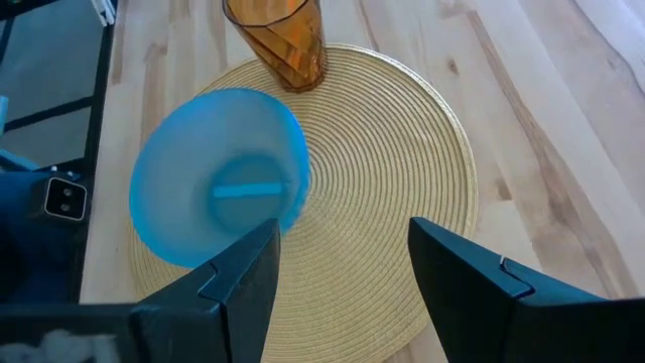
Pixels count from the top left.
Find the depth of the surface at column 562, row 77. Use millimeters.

318 millimeters

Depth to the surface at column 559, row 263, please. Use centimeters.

26.2 centimeters

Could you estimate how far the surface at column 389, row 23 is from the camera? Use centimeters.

39.1 centimeters

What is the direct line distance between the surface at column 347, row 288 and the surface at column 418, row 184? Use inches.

4.6 inches

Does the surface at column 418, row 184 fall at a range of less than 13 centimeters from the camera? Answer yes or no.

no

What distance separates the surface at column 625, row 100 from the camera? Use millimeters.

297 millimeters

